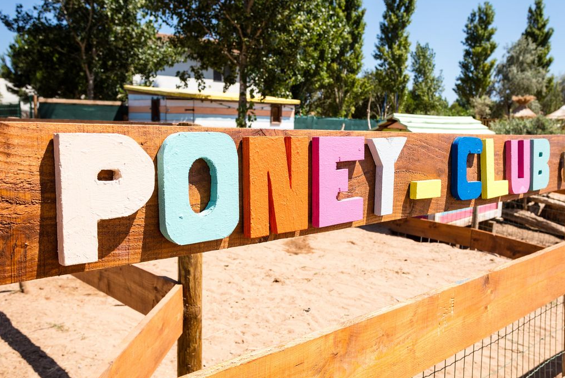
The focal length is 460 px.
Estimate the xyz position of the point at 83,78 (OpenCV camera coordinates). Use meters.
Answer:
(-10.10, -5.59, 23.83)

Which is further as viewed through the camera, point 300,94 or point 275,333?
point 300,94

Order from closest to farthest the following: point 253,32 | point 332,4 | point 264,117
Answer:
point 253,32
point 264,117
point 332,4

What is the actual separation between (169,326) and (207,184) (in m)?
1.37

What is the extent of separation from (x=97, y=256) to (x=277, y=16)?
1490 cm

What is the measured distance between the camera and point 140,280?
9.85ft

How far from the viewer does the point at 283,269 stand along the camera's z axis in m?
6.73

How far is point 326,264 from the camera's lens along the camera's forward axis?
7.04 m

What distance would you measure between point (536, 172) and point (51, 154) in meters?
2.46

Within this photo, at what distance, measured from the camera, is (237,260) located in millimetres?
7092

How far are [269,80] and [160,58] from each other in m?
9.91

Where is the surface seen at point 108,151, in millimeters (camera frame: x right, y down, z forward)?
(-408, -87, 1091)

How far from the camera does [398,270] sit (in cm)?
677

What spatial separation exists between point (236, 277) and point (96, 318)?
2.03 meters

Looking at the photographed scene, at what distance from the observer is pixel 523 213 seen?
1013cm

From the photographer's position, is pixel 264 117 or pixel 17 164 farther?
pixel 264 117

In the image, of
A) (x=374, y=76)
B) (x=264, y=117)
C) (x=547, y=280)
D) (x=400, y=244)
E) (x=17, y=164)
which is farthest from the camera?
(x=374, y=76)

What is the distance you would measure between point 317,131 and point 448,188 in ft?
2.78

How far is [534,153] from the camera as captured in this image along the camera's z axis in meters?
2.51

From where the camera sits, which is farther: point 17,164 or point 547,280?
point 547,280

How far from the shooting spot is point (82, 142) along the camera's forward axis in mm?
1047

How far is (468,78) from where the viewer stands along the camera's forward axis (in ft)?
117

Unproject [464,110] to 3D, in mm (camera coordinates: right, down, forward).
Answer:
(14244, -6119, 35519)
